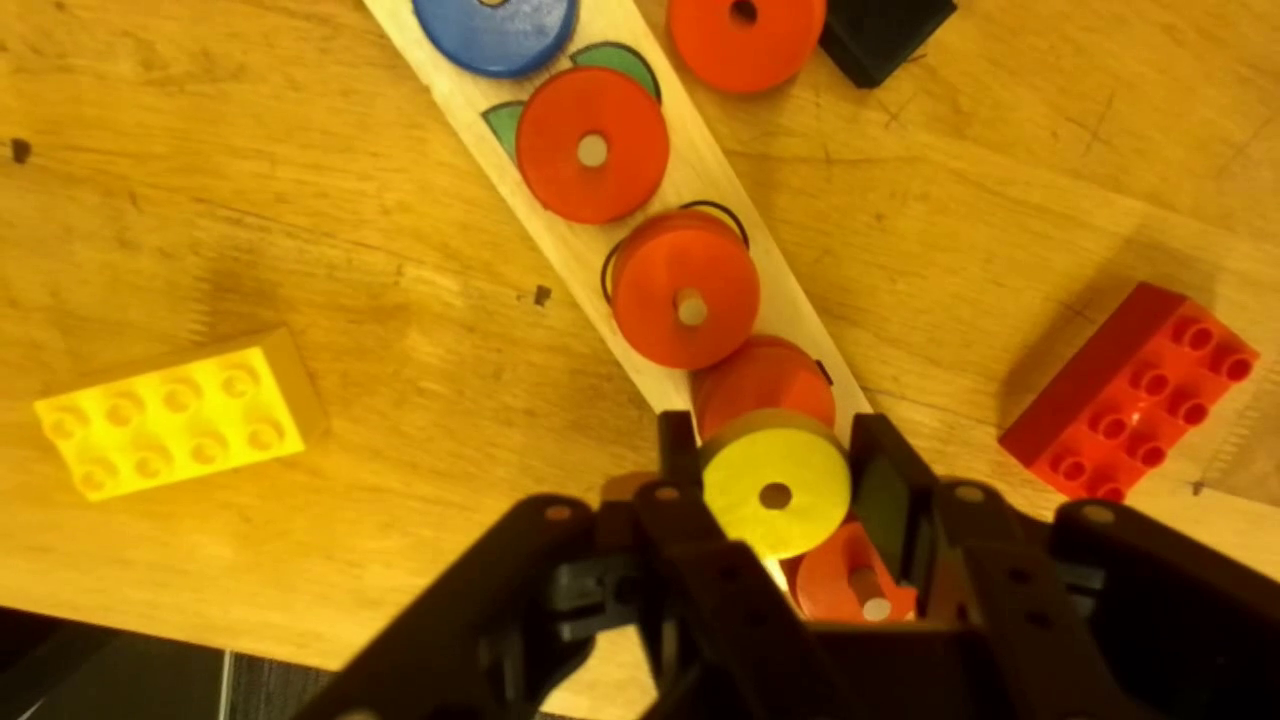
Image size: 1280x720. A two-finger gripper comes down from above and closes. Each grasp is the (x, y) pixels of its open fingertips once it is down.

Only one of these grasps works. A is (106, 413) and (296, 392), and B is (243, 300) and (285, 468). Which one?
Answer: B

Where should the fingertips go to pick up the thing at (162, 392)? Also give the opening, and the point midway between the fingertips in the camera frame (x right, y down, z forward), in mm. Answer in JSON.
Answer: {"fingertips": [[158, 314], [241, 483]], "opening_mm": 55, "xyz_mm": [-127, 11, 211]}

